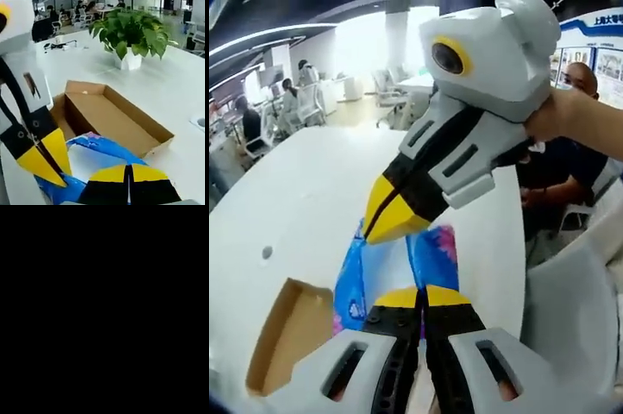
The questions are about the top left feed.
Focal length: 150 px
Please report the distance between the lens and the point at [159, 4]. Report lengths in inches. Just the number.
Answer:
200.5
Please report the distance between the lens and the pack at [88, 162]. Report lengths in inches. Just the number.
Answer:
5.7
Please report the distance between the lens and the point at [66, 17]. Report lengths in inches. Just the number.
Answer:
205.6
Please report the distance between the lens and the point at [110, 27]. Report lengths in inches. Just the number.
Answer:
21.6
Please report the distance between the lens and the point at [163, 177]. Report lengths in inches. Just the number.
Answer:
3.2
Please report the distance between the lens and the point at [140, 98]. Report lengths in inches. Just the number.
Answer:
21.6
